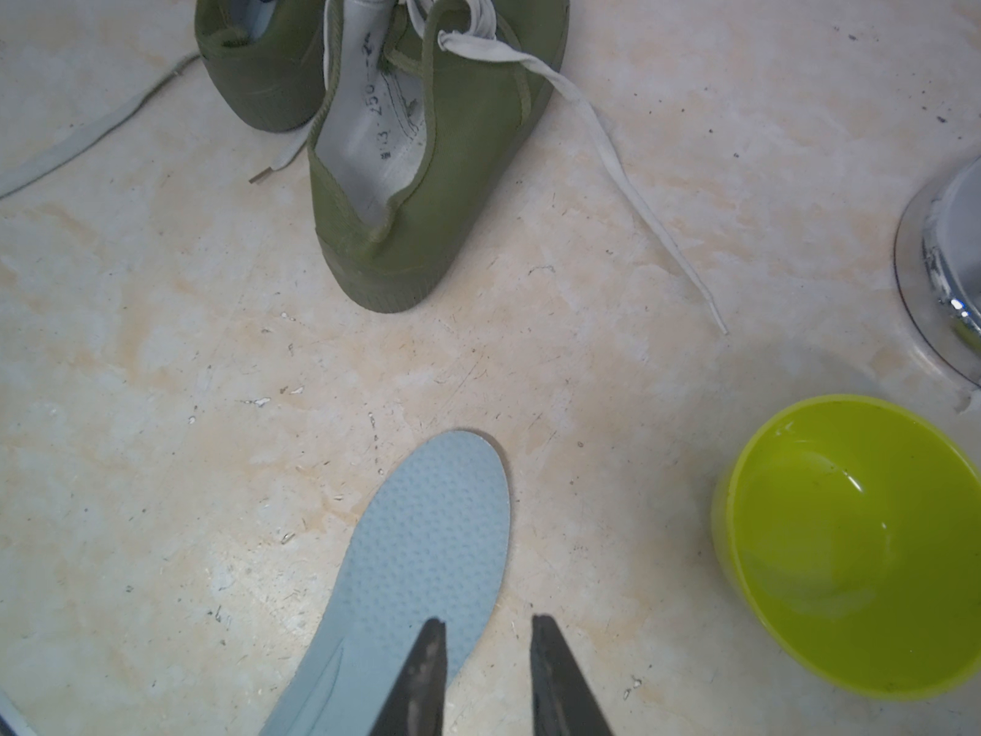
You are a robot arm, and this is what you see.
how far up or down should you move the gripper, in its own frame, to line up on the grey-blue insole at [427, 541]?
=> 3.1 inches down
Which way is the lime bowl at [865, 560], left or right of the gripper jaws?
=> right
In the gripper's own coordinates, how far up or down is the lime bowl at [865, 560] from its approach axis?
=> 2.9 inches down
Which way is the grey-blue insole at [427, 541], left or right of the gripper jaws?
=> left
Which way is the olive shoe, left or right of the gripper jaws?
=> left
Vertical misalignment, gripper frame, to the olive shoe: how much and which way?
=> 2.7 inches up
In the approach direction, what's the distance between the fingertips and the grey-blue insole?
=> 3.9 inches
